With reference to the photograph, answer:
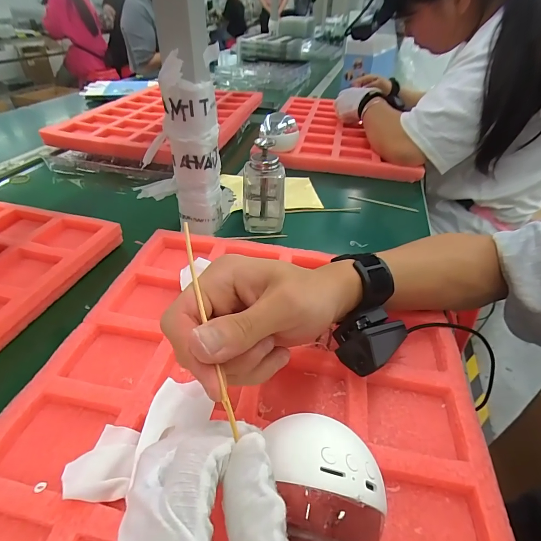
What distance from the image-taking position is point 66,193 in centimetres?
62.8

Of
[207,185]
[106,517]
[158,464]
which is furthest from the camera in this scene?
[207,185]

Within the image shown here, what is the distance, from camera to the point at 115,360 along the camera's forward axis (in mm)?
284

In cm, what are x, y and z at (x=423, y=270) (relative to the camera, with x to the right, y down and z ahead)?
(13.4, 0.0, 29.2)

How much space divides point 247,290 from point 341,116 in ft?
2.512

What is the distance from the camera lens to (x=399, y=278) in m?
0.275

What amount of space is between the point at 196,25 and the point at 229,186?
0.920 feet

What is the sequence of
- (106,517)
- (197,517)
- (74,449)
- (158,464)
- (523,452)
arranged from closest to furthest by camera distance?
1. (197,517)
2. (158,464)
3. (106,517)
4. (74,449)
5. (523,452)

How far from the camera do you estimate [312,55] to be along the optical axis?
6.463 ft

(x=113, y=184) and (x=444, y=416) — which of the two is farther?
(x=113, y=184)

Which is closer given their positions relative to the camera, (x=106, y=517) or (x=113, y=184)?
(x=106, y=517)

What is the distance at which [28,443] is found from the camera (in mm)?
230

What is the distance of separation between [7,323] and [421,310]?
392mm

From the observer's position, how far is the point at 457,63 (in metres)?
0.579

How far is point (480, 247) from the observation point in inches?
13.04

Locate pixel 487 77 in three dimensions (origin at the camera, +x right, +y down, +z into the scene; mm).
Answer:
(359, -319, 551)

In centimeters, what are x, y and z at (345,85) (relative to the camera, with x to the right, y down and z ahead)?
(29.2, -72.0, 129.6)

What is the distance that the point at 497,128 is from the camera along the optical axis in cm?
59.3

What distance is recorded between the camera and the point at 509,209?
2.356ft

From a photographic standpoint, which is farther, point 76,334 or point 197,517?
point 76,334

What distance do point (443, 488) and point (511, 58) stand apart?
2.107ft

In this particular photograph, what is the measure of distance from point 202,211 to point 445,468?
36.1 cm
